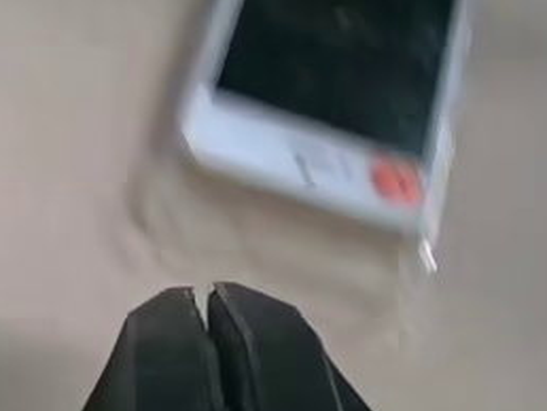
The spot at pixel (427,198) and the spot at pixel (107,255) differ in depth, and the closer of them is the spot at pixel (107,255).
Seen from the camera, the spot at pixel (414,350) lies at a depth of 16.8 centimetres.
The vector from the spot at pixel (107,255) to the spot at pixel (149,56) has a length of 5.3 centimetres.
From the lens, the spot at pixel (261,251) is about 17.3 centimetres away.
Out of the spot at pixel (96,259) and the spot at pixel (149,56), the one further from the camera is the spot at pixel (149,56).
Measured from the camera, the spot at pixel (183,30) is 19.6 centimetres away.
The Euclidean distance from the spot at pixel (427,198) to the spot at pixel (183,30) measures 6.6 centimetres.
